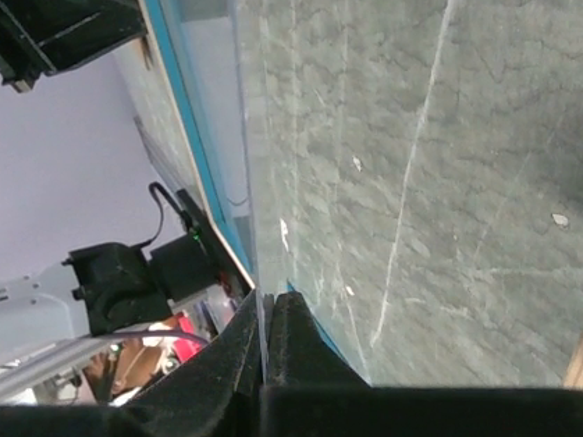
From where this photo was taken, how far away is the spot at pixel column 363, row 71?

Its depth is about 189 mm.

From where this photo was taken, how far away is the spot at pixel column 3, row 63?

Its depth is about 367 mm.

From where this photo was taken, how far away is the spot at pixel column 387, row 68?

Its depth is about 175 mm.

